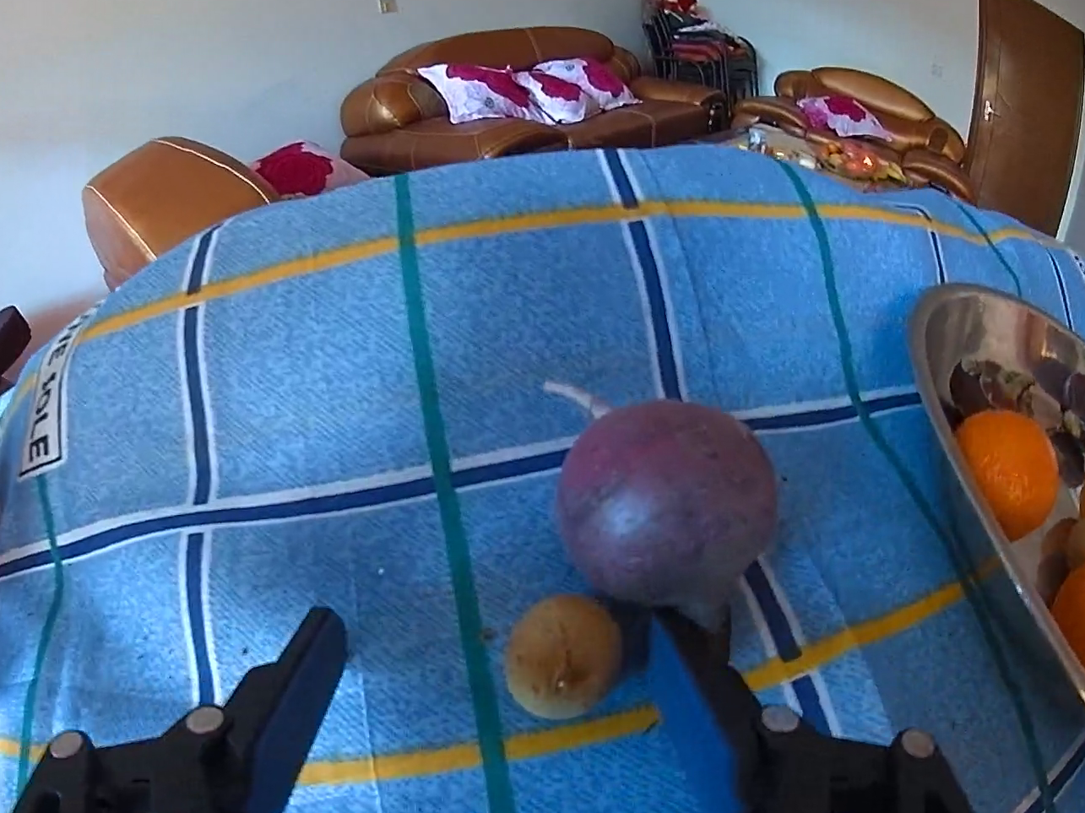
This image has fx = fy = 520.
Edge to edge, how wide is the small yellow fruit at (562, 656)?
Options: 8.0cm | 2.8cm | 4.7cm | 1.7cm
2.8cm
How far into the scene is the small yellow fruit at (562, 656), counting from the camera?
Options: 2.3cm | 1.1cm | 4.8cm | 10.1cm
10.1cm
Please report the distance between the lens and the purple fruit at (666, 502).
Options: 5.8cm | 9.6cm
9.6cm
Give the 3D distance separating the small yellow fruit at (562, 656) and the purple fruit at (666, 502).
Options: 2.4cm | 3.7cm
3.7cm
